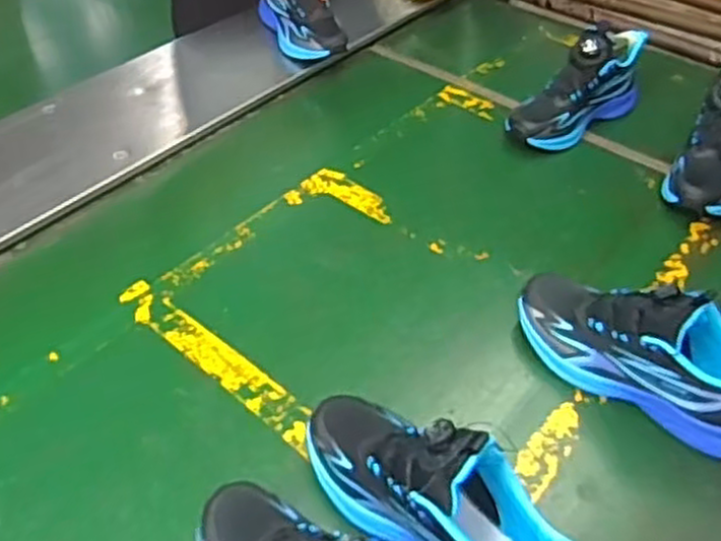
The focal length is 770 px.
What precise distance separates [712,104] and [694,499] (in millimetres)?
522

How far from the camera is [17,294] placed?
2.808ft

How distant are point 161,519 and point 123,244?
13.59 inches

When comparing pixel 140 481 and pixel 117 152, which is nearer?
pixel 140 481

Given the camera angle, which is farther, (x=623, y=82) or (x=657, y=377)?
(x=623, y=82)

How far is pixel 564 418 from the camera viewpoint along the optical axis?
0.784 metres

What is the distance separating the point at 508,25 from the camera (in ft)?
5.213

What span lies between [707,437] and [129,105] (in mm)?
832

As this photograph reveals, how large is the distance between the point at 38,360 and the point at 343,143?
20.29 inches

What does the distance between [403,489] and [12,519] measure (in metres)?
0.337

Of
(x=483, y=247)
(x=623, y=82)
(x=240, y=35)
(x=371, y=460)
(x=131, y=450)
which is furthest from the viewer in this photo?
(x=240, y=35)

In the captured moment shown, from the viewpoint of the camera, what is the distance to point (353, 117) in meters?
1.178

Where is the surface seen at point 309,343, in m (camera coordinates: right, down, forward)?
(-0.056, 0.070, 0.830)

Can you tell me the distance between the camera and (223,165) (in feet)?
3.448

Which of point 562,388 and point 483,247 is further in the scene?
point 483,247

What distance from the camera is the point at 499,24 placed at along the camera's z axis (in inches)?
62.54

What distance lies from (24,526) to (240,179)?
1.662 feet

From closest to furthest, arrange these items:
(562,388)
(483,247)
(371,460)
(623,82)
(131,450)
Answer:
(371,460) → (131,450) → (562,388) → (483,247) → (623,82)

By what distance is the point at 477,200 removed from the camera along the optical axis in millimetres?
1018

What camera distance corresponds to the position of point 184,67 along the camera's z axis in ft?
4.785

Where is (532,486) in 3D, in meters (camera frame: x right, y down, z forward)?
(0.149, 0.183, 0.734)

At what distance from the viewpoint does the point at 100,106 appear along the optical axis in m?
1.077

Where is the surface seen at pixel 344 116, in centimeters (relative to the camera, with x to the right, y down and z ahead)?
(-2.7, -24.3, 117.7)
